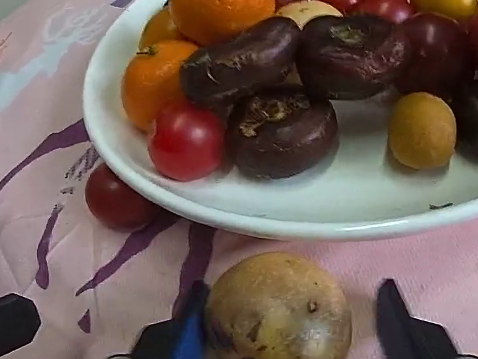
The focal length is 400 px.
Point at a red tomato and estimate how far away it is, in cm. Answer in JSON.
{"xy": [186, 136], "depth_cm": 13.6}
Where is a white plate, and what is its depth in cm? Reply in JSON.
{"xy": [357, 195], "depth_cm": 14.2}
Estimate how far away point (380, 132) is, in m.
0.16
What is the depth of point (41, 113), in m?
0.23
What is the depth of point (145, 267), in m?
0.15
